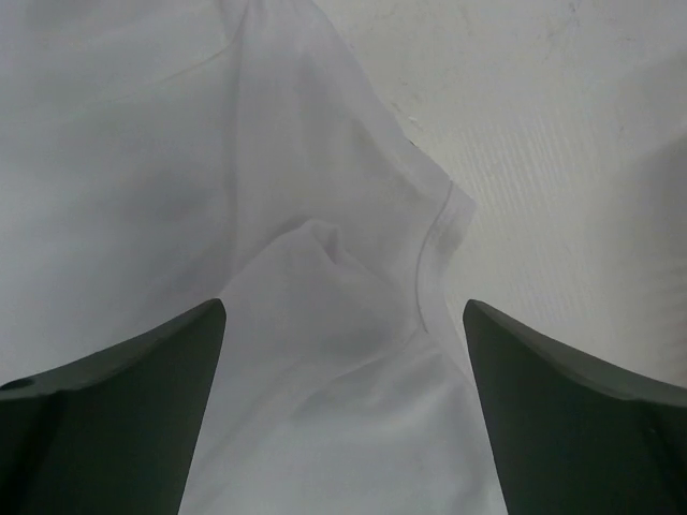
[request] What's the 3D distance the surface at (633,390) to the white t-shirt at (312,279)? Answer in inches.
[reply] Roughly 5.7 in in a straight line.
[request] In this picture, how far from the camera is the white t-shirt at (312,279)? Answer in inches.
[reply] About 7.9 in from the camera.
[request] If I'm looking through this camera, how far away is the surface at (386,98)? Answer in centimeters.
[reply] That's 19.6 cm.
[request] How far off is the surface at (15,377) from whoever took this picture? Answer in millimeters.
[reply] Maybe 187 mm.
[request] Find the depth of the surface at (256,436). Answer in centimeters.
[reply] About 20.8 cm from the camera.
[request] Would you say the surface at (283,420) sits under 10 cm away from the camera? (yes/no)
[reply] No
